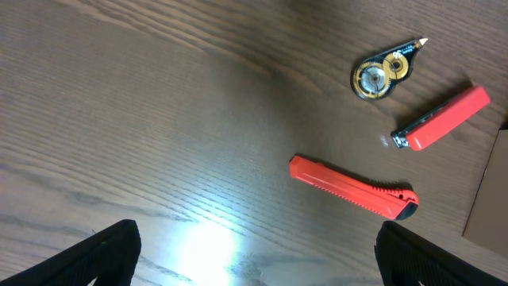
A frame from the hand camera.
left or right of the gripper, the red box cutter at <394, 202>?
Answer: right
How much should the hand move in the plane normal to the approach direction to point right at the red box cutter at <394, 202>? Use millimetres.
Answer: 152 right / 110 down
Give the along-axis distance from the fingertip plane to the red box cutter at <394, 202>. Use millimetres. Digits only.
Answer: 154
